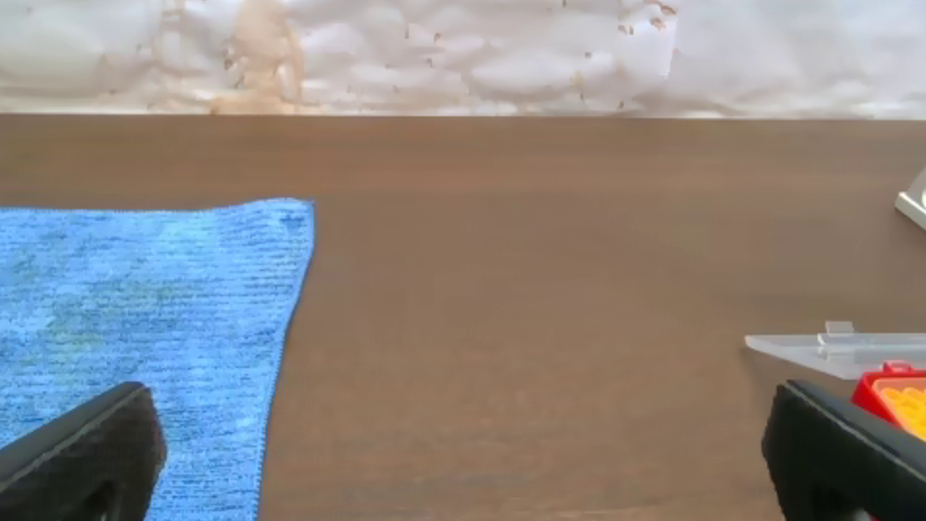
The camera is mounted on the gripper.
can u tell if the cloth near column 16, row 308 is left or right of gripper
It's left for the cloth near column 16, row 308.
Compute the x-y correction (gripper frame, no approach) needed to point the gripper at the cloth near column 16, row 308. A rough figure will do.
The gripper should go 10 inches to the left and 6 inches down.
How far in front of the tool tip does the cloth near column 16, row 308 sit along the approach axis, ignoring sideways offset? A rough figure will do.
Approx. 8 inches.
